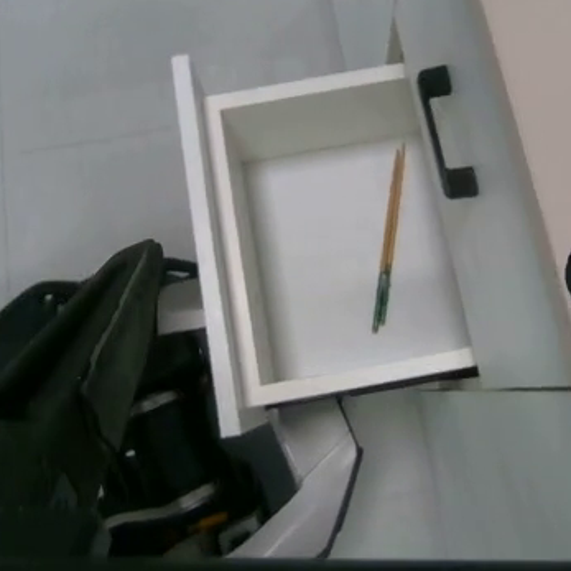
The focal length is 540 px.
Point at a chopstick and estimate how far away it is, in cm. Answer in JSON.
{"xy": [399, 158], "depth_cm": 69.7}
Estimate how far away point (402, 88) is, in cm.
57.5
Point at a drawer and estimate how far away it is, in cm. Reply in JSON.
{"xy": [288, 143], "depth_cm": 64.3}
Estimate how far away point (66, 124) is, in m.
1.197
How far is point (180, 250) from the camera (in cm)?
111.5
